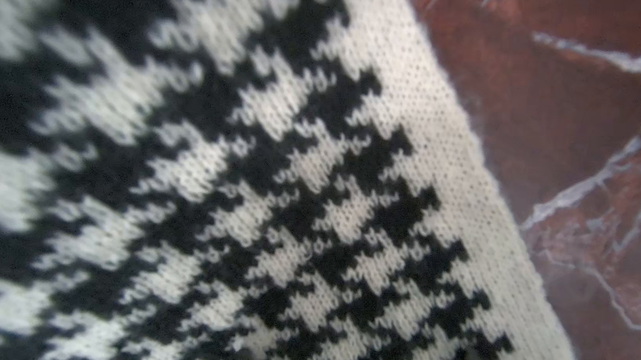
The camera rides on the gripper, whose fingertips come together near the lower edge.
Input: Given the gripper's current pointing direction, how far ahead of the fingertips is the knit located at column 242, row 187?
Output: 0.008m
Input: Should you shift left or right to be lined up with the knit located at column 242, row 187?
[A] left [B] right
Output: [A]
